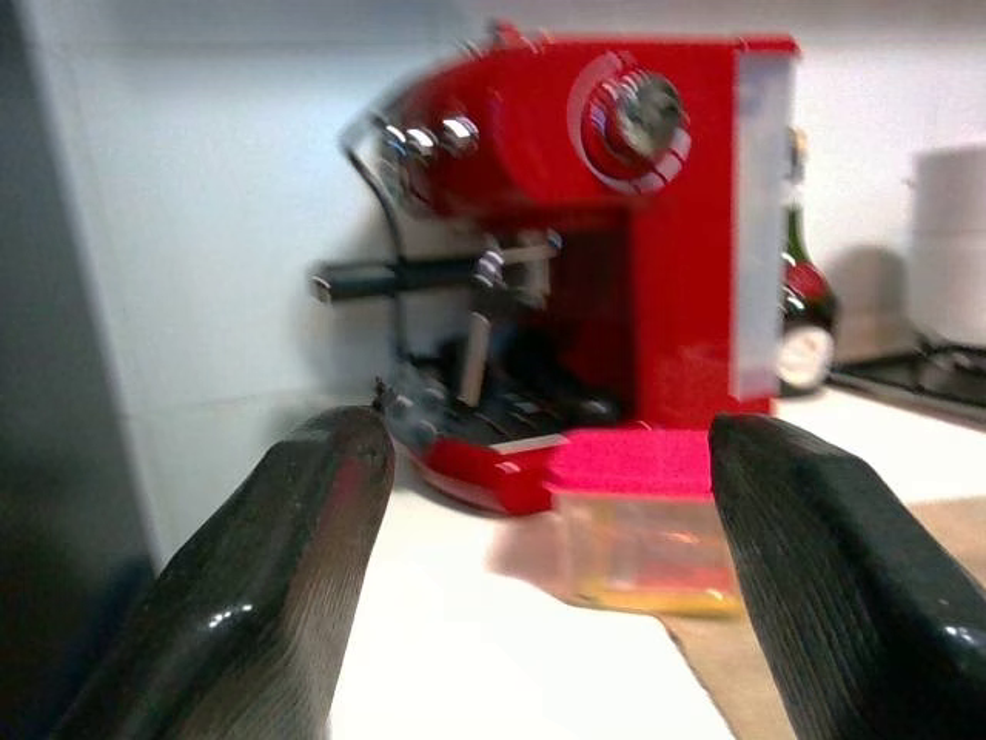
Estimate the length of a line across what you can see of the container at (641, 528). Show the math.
Real size ≈ 9.2 cm
Opposite edges: (628, 429), (653, 614)
Apparent size = √((653 − 628)² + (614 − 429)²) = 187 px
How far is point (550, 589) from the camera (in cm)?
31.6
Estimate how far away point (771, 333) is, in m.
0.432
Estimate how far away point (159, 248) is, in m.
0.519
